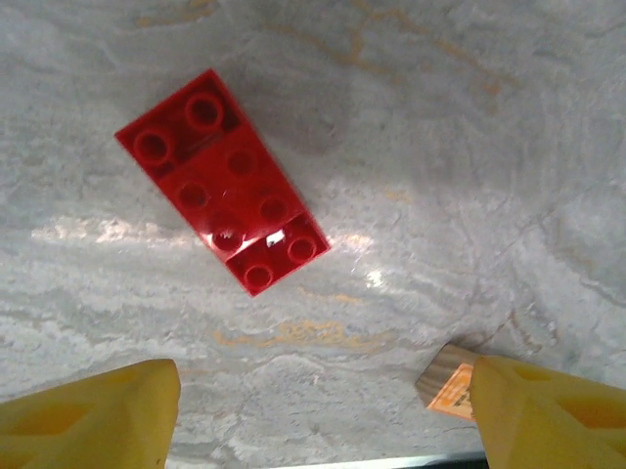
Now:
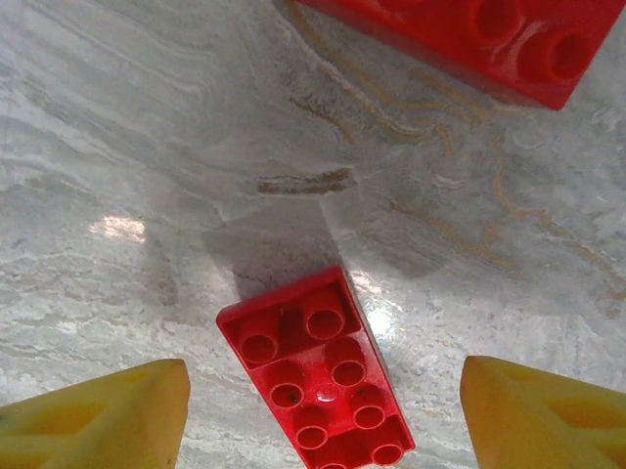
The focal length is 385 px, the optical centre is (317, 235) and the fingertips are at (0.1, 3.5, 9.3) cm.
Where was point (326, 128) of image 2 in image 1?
out of view
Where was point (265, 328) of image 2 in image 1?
[155, 129]
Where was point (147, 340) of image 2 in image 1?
[75, 199]
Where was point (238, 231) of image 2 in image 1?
[128, 69]
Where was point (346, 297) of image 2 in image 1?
[222, 92]
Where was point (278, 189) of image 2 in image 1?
[153, 21]
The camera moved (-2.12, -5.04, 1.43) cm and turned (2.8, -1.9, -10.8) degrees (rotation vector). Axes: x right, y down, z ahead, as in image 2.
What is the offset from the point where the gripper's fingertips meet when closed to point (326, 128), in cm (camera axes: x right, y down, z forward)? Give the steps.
Same point in image 1: out of view, so can't triangulate
Depth by eye ≈ 9.2 cm
Right of the camera = (x - centre x) · depth / focal length = (326 - 317) · 9.2 / 385 = 0.2 cm
Down from the camera = (y - centre y) · depth / focal length = (128 - 235) · 9.2 / 385 = -2.6 cm
From the fingertips = (right, down, depth) - fingertips = (0.2, -2.6, 9.2) - (0.1, 3.5, 9.3) = (0.1, -6.1, -0.1) cm
If I closed now, would that point be between the fingertips? no
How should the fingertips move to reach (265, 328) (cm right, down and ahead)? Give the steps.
Same point in image 1: (155, 129)
Lens distortion: small
Without the rotation = (155, 129) rotated by (-2.8, 1.9, 10.8) degrees = (192, 124)
Parallax in y = 124 - 328 = -204 px
Pixels from centre = 124 - 235 = -111 px
Depth = (focal length · move down - pixels from centre · move ahead) / parallax = (385 · (-5.04) - (-111) · 1.43) / (-204) = (-1940.4 - (-158.73)) / (-204) = -1781.67 / (-204) = 8.7 cm
Right of the camera = (x - centre x) · depth / focal length = (265 - 317) · 8.7 / 385 = -1.2 cm
Down from the camera = (y - centre y) · depth / focal length = (328 - 235) · 8.7 / 385 = 2.1 cm
From the fingertips = (right, down, depth) - fingertips = (-1.2, 2.1, 8.7) - (0.1, 3.5, 9.3) = (-1.3, -1.4, -0.6) cm
If I closed now, would that point be between the fingertips? maybe
